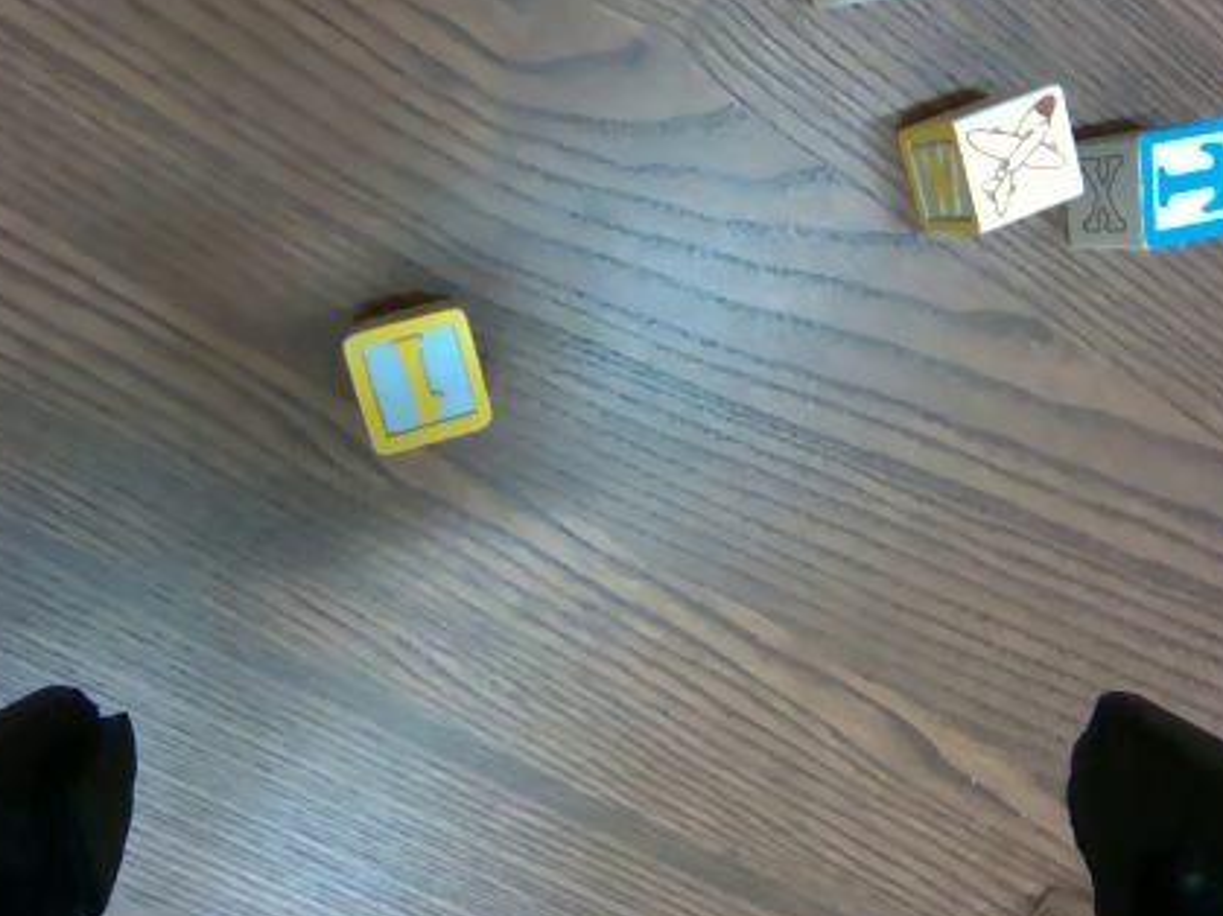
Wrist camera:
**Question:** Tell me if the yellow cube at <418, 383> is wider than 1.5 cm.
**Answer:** yes

